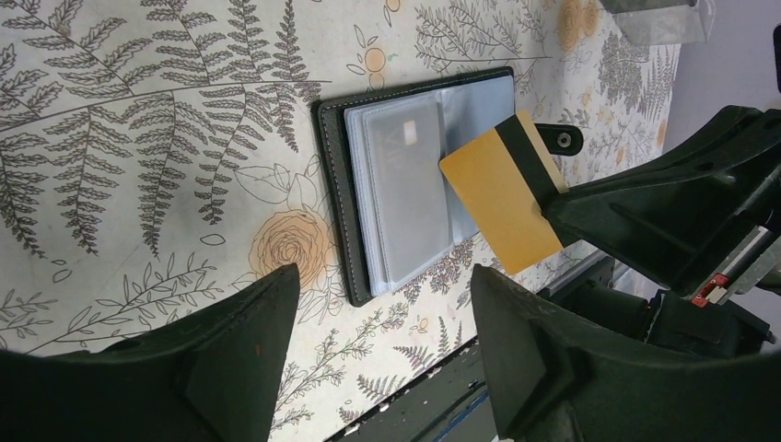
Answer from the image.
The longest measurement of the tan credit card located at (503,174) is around 82 mm.
